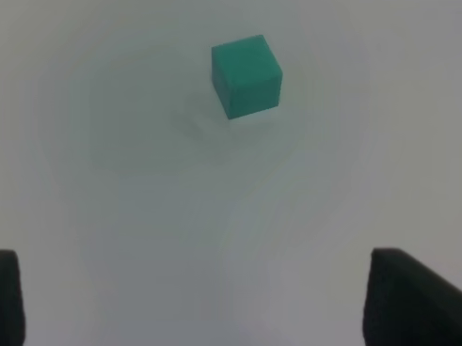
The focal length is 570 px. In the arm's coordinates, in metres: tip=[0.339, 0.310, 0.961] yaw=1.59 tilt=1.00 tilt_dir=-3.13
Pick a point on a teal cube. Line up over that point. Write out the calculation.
Teal cube: pixel (246, 70)
Spot straight below the gripper: below the image
Offset right in the image: about 0.045 m
Offset up in the image: about 0.208 m
Image right, in the arm's axes = (cos(yaw), sin(yaw)) = (cos(1.59), sin(1.59)) = (-0.019, 1.000)
Image up, in the arm's axes = (-sin(yaw), cos(yaw)) = (-1.000, -0.019)
Move = offset right * image right + offset up * image up = 0.045 * (-0.019, 1.000) + 0.208 * (-1.000, -0.019) = (-0.209, 0.041) m
Target = tip + move = (0.339, 0.310) + (-0.209, 0.041) = (0.130, 0.351) m
Length of the move = sqrt((-0.209)^2 + 0.041^2) = 0.213 m
Lined up already (within 0.02 m)? 0.213 >= 0.02, so no
